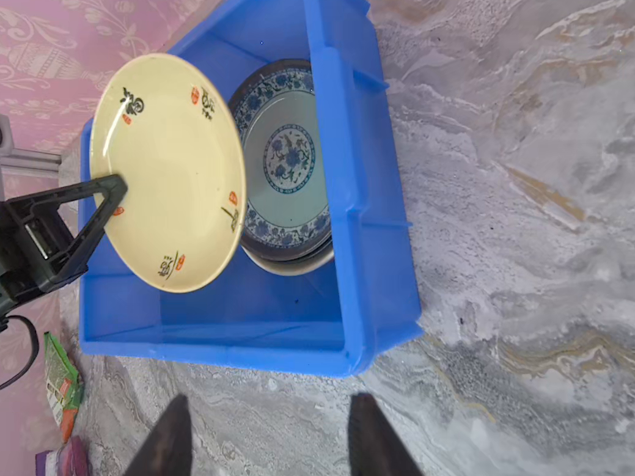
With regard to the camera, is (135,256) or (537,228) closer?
(537,228)

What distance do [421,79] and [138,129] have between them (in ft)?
0.689

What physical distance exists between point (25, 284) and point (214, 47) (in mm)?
220

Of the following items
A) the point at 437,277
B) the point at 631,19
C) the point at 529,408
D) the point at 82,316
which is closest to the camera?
the point at 631,19

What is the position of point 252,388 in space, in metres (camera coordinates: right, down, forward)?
(-0.064, 0.131, 0.406)

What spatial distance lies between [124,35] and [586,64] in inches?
20.82

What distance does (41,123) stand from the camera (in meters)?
0.685

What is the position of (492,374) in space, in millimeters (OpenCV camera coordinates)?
(102, 74, 275)

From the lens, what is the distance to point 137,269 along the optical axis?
29.7 centimetres

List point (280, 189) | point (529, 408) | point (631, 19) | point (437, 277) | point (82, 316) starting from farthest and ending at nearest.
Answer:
point (82, 316) → point (280, 189) → point (437, 277) → point (529, 408) → point (631, 19)

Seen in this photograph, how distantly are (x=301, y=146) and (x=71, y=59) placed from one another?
441mm

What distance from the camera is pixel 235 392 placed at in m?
0.422

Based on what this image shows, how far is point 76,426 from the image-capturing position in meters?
0.661

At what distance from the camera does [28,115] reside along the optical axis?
647 millimetres

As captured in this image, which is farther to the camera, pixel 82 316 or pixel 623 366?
pixel 82 316

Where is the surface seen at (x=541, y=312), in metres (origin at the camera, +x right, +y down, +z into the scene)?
(0.124, 0.037, 0.258)

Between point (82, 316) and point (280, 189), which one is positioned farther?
point (82, 316)

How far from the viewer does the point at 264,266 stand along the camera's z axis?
345 millimetres

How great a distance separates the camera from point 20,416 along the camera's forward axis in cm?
71.8

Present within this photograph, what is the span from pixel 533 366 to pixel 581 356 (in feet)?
0.080

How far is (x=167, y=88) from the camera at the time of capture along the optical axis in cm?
25.9

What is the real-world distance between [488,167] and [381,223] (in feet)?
0.256

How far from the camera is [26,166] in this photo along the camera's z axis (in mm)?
773
